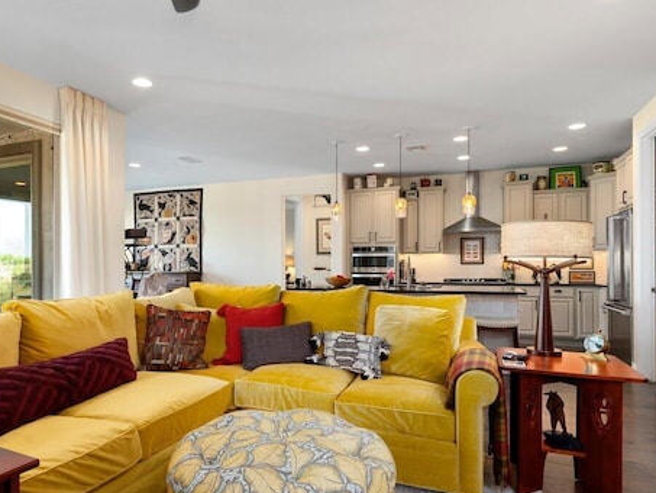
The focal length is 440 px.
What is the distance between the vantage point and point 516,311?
4.53 metres

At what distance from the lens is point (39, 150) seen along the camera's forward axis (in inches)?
144

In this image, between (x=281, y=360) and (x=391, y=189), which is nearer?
(x=281, y=360)

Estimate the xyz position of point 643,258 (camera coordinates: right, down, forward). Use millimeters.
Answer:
(3015, 127, 4516)

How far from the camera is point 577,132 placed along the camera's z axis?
5.20m

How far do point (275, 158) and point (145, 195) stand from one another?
377 cm

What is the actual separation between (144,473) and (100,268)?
2.60 m

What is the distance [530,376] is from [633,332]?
3217 millimetres

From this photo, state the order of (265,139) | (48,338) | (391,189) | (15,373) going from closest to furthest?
(15,373)
(48,338)
(265,139)
(391,189)

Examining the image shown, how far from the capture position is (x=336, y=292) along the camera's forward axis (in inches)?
126

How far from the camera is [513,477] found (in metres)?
2.37

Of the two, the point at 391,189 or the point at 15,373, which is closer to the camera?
the point at 15,373

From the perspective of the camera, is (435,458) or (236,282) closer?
(435,458)

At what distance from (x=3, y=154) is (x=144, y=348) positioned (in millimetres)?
2117

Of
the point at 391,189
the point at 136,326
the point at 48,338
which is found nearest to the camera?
the point at 48,338

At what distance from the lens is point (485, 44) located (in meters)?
3.05

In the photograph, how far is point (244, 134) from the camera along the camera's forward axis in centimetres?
497

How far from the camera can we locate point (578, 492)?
226cm

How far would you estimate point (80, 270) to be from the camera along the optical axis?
372 centimetres

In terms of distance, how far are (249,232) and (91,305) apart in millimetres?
5419

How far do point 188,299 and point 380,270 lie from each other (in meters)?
4.37

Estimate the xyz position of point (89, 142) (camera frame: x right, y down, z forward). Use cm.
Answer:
(-216, -93, 383)

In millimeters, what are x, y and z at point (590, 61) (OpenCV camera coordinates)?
(1864, -1320, 3386)
